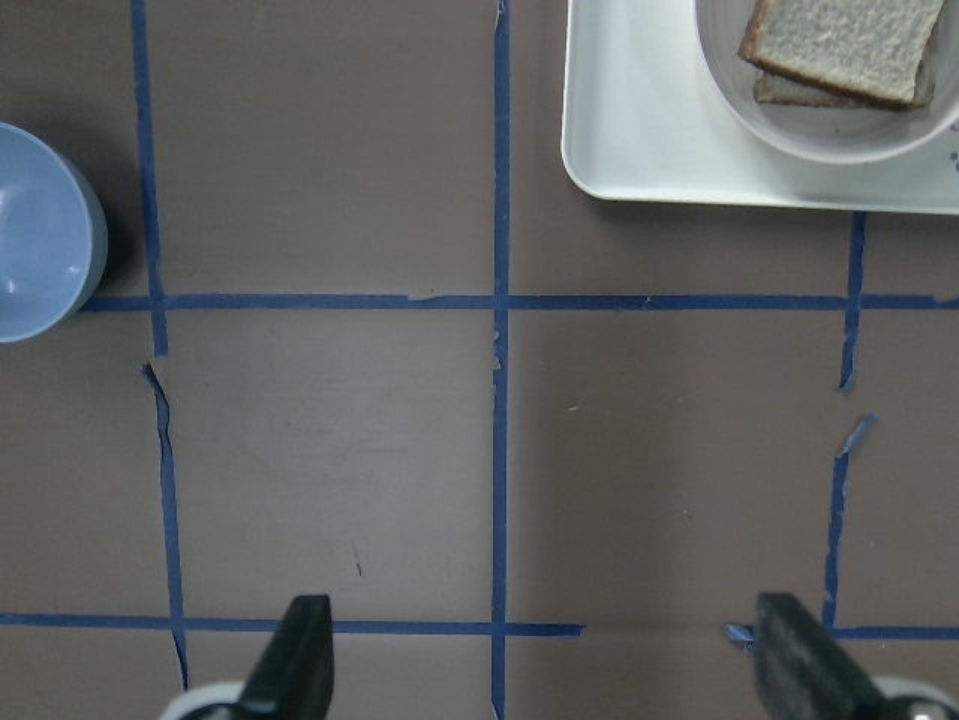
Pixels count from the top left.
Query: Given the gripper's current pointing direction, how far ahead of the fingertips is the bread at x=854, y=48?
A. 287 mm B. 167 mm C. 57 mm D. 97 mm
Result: A
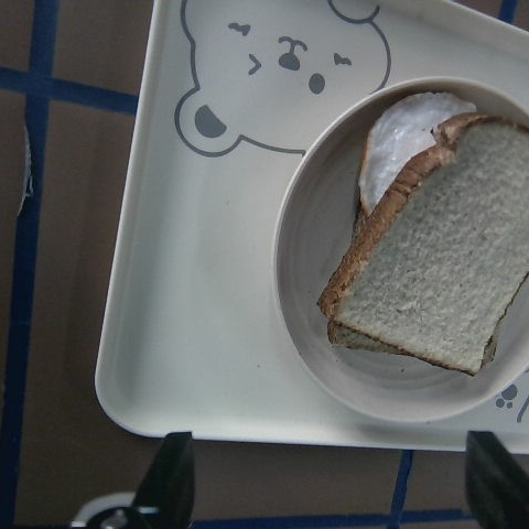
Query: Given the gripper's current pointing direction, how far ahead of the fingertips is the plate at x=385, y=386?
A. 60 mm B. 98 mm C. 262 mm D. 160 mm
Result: D
